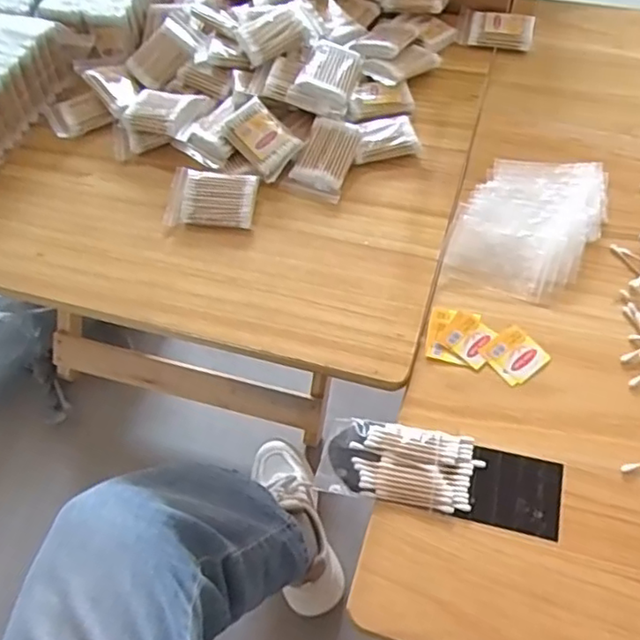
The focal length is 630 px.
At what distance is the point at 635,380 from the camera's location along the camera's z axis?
52.4cm

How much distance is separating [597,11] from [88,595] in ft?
2.83

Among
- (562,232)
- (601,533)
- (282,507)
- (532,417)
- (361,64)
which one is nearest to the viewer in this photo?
(601,533)

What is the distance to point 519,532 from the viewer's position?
1.537ft

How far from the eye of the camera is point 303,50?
71.3 cm

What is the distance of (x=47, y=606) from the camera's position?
0.45m

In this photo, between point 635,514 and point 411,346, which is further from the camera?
point 411,346

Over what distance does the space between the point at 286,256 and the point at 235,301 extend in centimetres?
6.8

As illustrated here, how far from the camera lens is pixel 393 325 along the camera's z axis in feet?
1.87

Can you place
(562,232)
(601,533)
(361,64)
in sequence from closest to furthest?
(601,533)
(562,232)
(361,64)

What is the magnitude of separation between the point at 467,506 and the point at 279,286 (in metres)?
0.26

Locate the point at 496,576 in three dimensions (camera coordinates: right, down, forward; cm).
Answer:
(12.8, 18.6, 45.4)

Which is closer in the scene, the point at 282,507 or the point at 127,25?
the point at 127,25

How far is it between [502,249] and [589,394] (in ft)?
0.51

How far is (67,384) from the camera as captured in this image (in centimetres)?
113.8

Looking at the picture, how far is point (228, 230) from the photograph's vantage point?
2.073ft

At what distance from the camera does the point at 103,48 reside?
75.9 cm

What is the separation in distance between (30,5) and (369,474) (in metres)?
0.70

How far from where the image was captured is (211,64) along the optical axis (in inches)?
28.06

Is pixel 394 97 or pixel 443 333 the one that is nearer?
pixel 443 333

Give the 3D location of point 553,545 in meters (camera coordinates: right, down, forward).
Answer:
(0.171, 0.166, 0.462)

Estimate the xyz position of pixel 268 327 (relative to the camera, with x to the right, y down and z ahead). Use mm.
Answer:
(-47, 7, 575)

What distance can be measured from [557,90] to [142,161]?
48.6cm
